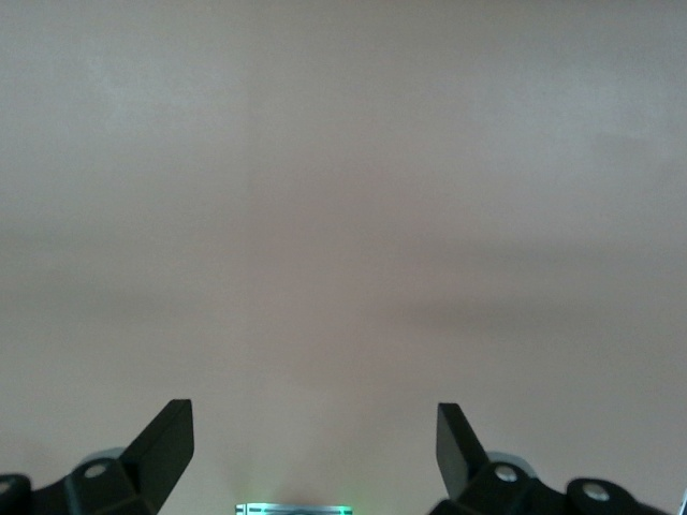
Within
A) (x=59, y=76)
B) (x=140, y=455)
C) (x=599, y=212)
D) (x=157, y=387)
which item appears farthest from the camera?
(x=157, y=387)

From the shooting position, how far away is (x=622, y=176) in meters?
0.57

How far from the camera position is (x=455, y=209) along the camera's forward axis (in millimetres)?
578

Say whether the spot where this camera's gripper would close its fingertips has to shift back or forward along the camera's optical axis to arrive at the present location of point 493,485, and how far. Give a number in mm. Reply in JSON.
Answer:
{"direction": "back", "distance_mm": 65}

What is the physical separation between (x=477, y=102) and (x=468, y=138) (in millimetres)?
47

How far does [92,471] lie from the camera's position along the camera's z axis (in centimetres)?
10.1

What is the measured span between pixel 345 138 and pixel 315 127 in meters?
0.04

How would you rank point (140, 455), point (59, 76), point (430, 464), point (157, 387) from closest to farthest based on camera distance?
point (140, 455) < point (59, 76) < point (157, 387) < point (430, 464)

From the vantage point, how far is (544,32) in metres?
0.52

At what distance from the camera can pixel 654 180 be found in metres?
0.57

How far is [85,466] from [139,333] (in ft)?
1.84

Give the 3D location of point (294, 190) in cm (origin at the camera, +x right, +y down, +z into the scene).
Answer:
(-7.0, -9.3, 56.4)

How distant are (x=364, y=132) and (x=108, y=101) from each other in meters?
0.33

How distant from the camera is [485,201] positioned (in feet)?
1.89

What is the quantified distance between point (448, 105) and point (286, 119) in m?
0.21

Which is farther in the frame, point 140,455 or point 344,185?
point 344,185

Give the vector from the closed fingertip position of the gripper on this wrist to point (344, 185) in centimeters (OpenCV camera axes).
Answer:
(0.8, -16.0, 40.0)

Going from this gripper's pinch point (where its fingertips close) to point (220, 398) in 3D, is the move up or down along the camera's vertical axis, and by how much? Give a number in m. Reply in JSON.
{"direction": "down", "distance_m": 0.158}

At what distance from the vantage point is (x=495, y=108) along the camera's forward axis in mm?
544

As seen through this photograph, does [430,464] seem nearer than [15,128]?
No

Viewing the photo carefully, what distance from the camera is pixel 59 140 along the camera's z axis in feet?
1.77

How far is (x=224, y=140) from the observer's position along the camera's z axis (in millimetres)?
545

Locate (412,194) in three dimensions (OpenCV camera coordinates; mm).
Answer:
(91, -88, 571)

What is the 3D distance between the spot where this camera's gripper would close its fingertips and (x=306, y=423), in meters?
0.54

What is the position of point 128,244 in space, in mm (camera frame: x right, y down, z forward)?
(-305, -21, 578)

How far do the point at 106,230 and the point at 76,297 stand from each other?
115 millimetres

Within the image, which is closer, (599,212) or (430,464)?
(599,212)
